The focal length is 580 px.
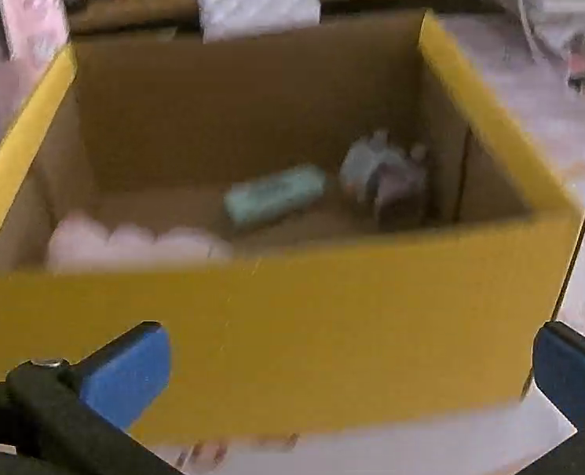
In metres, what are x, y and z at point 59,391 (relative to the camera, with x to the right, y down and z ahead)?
(-0.036, 0.024, 0.084)

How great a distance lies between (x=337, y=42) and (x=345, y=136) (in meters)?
0.07

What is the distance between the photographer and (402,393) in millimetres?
243

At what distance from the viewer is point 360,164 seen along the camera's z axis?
14.33 inches

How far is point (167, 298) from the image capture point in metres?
0.19

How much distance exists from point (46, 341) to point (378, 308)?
0.401 feet

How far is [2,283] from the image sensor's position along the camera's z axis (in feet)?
0.60

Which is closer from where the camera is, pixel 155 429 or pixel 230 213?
pixel 155 429

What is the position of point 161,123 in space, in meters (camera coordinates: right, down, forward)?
(-0.088, -0.074, 0.378)

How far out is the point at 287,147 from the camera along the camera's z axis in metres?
0.40

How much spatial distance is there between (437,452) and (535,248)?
4.40 inches

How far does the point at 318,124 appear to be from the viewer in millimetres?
387

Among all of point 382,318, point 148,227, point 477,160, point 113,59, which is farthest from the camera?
point 148,227

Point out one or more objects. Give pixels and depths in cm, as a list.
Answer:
- grey-purple toy [386,178]: 35.2 cm
- mint green case [276,194]: 37.2 cm
- yellow cardboard box [253,319]: 20.2 cm

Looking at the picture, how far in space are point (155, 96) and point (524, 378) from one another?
0.27m

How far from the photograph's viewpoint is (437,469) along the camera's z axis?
243 mm

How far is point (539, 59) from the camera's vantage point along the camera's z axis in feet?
1.84

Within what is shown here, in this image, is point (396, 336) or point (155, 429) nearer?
point (396, 336)
